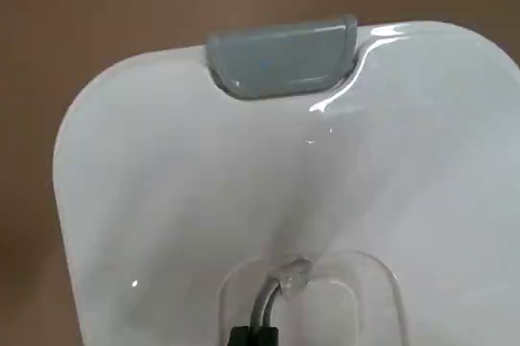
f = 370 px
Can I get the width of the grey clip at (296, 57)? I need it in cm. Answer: 2.9 cm
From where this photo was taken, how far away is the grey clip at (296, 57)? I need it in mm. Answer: 159 mm
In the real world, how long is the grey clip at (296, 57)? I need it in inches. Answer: 2.4 in
